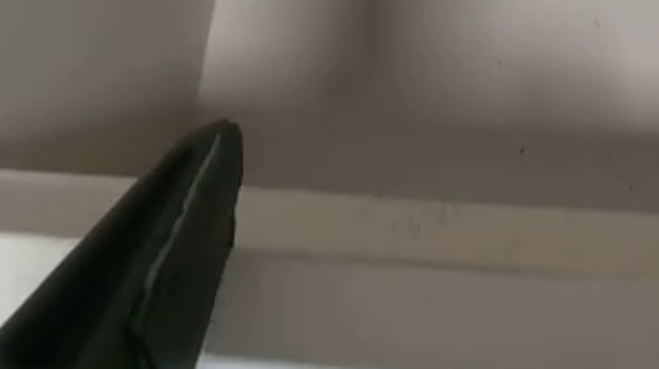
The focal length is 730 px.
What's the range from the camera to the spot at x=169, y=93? I'd say 0.262 meters.
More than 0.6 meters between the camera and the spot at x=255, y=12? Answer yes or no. no
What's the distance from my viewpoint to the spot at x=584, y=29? The camera is 0.271 meters from the spot at x=584, y=29.
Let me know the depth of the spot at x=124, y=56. It's 0.236 meters away.
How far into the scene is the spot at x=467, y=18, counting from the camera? It's 0.285 meters away.
